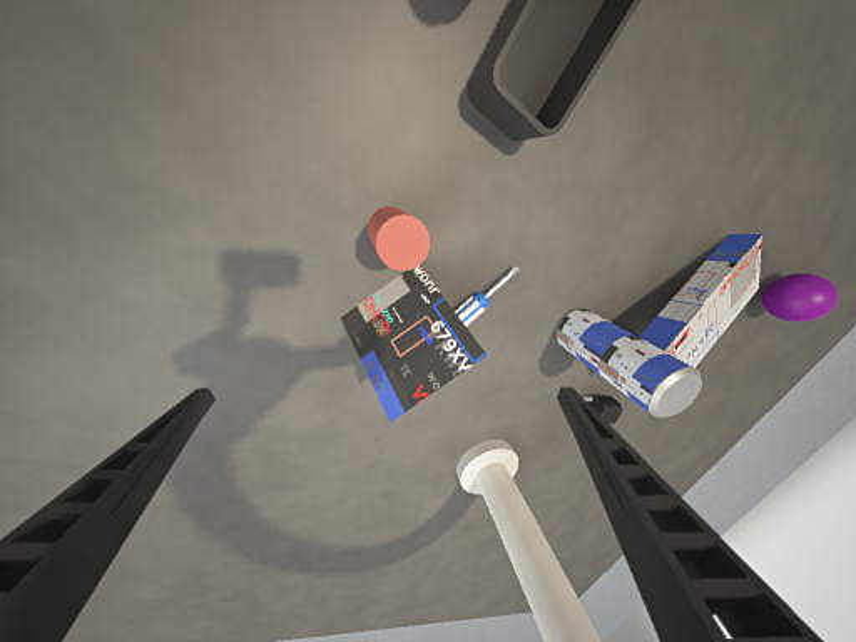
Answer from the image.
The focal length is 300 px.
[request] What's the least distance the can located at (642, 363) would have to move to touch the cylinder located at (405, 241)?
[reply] Approximately 8.3 inches
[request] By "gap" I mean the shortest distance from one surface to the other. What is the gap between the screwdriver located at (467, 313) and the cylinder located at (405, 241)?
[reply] Approximately 3.3 inches
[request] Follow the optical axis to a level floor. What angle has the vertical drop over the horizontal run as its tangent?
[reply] Approximately 60°
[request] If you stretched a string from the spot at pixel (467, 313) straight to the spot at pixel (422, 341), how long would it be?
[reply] Approximately 2.9 inches
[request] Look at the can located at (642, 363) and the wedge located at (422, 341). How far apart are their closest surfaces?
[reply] Approximately 5.8 inches
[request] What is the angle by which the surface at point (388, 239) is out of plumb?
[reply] Approximately 90°
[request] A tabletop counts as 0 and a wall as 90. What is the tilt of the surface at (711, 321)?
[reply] Approximately 15°
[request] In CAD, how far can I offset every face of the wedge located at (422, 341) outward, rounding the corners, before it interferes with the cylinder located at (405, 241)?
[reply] Approximately 0.8 inches
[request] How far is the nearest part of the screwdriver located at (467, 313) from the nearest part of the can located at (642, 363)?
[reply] Approximately 3.9 inches
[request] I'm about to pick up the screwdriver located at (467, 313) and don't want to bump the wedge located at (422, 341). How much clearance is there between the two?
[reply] Approximately 0.3 inches
